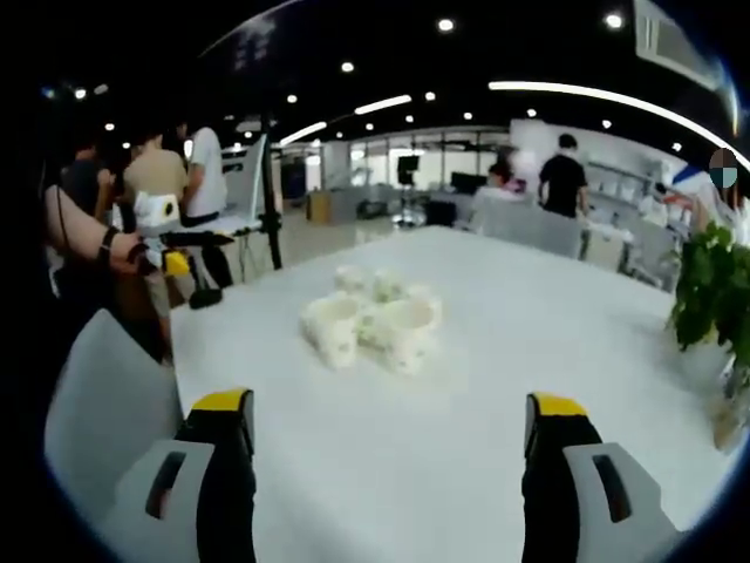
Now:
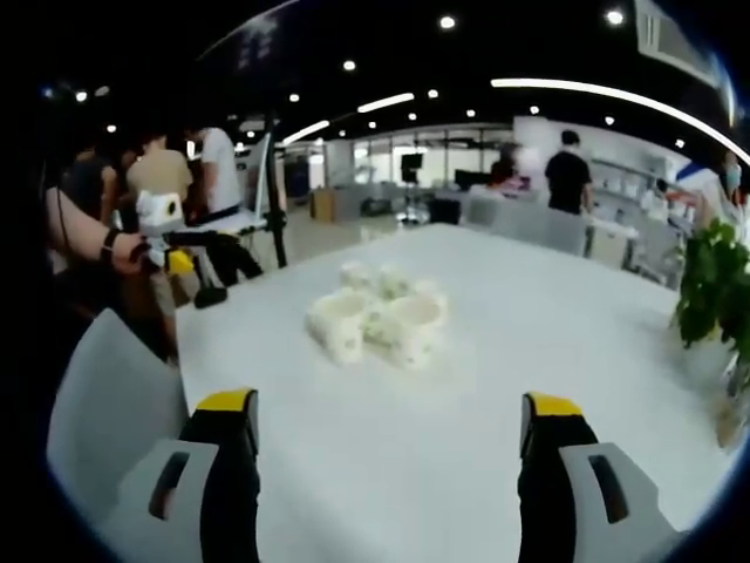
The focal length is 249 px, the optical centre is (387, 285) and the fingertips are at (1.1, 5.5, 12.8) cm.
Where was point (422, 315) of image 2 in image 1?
[415, 319]
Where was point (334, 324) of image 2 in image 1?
[328, 327]
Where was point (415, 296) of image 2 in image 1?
[408, 299]
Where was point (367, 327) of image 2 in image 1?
[361, 331]
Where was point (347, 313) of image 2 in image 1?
[341, 317]
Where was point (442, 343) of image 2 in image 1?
[435, 346]
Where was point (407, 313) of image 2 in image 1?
[400, 317]
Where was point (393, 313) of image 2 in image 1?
[386, 317]
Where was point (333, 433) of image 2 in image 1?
[327, 436]
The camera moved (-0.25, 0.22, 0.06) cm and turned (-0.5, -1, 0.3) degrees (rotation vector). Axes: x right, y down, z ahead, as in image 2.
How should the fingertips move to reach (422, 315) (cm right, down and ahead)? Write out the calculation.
Same point in image 1: (415, 319)
Lens distortion: small
Corrected for the turn = (415, 319) rotated by (0.5, 1, -0.3) degrees = (420, 317)
Parallax in x = 420 − 422 = -2 px, too small to triangulate
Depth ≈ 33.4 cm
Right of the camera = (x − centre x) × depth ÷ focal length = (422 − 387) × 33.4 ÷ 249 = 4.7 cm
Down from the camera = (y − centre y) × depth ÷ focal length = (315 − 285) × 33.4 ÷ 249 = 4.0 cm
Offset = (right, down, depth) − fingertips = (4.7, 4.0, 33.4) − (1.1, 5.5, 12.8) = (3.6, -1.5, 20.6) cm
If I closed now, would that point be between the fingertips? no
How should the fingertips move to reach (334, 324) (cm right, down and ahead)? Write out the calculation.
Same point in image 1: (328, 327)
Lens distortion: small
Corrected for the turn = (328, 327) rotated by (0.5, 1, -0.3) degrees = (333, 325)
Parallax in x = 333 − 334 = -1 px, too small to triangulate
Depth ≈ 30.4 cm
Right of the camera ≈ -6.6 cm
Down from the camera ≈ 4.9 cm
Offset = (right, down, depth) − fingertips = (-6.6, 4.9, 30.4) − (1.1, 5.5, 12.8) = (-7.7, -0.6, 17.6) cm
If I closed now, would that point be between the fingertips? no
